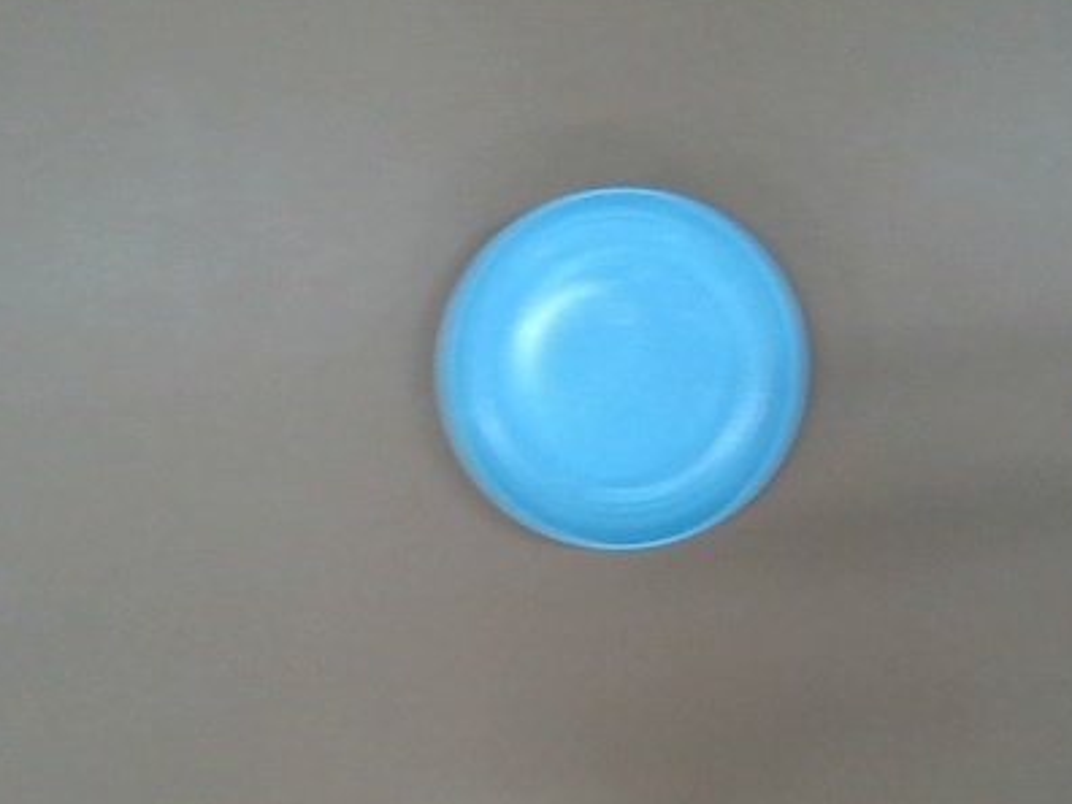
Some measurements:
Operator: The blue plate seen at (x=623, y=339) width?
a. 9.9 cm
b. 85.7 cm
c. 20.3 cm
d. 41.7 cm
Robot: c
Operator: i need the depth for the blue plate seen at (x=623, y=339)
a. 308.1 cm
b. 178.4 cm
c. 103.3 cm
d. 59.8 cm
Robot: d
